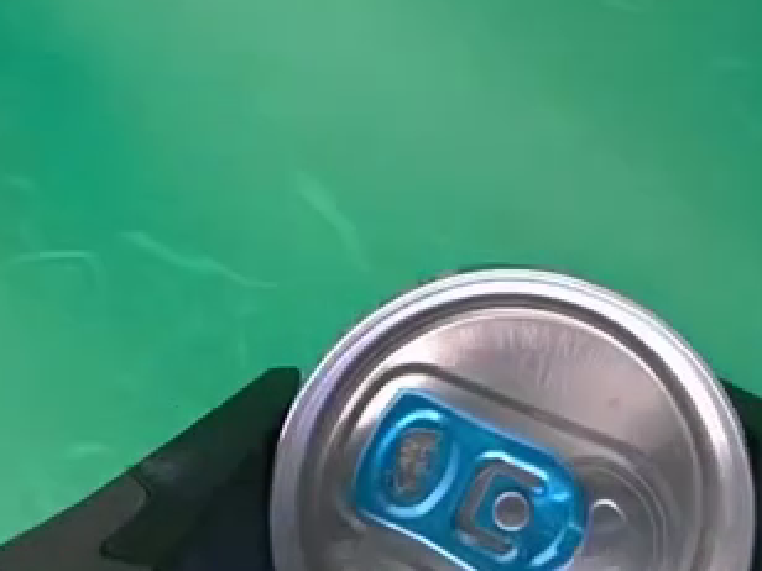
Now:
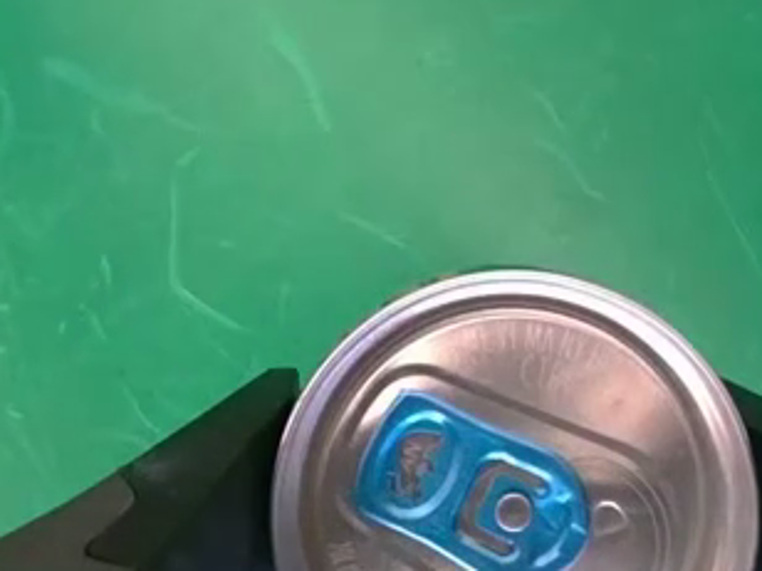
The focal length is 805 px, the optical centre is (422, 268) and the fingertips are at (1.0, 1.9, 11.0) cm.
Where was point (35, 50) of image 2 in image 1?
[120, 226]
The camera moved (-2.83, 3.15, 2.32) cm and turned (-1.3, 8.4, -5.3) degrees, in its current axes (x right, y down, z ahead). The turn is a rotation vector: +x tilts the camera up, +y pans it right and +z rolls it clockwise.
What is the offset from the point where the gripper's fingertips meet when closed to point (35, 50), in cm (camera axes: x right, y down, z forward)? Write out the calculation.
In image 1: (120, 226)
Lens distortion: small
With the camera's turn undone = (120, 226) rotated by (1.3, -8.4, 5.3) degrees = (-18, 169)
Shift in y = 169 − 50 = 119 px
Pixels from centre = 169 − 268 = -99 px
Depth = (focal length × move down − pixels from centre × move ahead) ÷ shift = (805 × 3.15 − (-99) × 2.32) ÷ 119 = (2535.75 − (-229.68)) ÷ 119 = 2765.43 ÷ 119 = 23.2 cm
Right of the camera = (x − centre x) × depth ÷ focal length = (35 − 422) × 23.2 ÷ 805 = -11.2 cm
Down from the camera = (y − centre y) × depth ÷ focal length = (50 − 268) × 23.2 ÷ 805 = -6.3 cm
From the fingertips = (right, down, depth) − fingertips = (-11.2, -6.3, 23.2) − (1.0, 1.9, 11.0) = (-12.2, -8.2, 12.2) cm
Would the fingertips close on that exact spot? no
